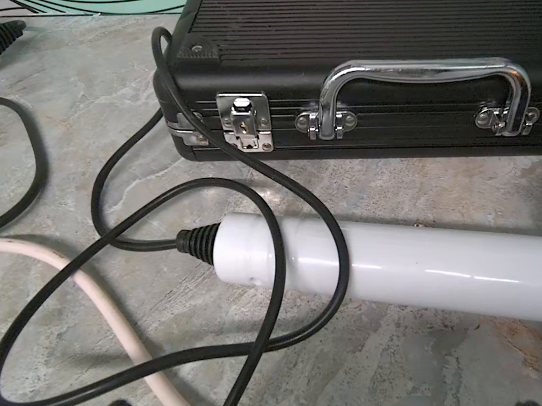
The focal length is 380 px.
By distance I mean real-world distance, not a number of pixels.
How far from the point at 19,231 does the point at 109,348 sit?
0.099m

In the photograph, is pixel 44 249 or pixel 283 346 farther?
pixel 44 249

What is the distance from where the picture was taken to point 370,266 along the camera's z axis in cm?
16.9

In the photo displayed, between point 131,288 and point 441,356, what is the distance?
6.38 inches

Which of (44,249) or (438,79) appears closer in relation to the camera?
(438,79)

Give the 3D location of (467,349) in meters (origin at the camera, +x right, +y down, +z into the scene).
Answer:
(0.096, 0.067, 0.173)

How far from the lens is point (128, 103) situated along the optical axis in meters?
0.310

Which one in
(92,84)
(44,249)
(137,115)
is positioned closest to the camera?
(44,249)

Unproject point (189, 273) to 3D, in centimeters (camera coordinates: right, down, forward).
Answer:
(-4.3, 3.6, 21.2)

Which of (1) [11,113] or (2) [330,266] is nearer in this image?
(2) [330,266]

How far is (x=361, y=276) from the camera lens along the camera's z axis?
6.68 inches

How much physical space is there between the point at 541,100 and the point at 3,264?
314 mm

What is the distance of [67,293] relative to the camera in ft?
0.698

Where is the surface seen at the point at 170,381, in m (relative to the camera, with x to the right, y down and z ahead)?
(-0.045, 0.076, 0.178)

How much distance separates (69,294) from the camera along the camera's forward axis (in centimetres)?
21.3

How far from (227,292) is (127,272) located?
5.8 cm

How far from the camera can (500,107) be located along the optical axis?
0.664 feet

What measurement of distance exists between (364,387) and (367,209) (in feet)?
0.321

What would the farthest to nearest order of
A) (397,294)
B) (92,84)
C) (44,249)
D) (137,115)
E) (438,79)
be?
(92,84)
(137,115)
(44,249)
(438,79)
(397,294)

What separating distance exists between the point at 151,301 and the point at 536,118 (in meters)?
0.235

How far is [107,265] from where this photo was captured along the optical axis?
0.721ft

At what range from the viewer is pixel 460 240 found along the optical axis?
0.164 meters

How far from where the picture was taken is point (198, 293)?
204mm
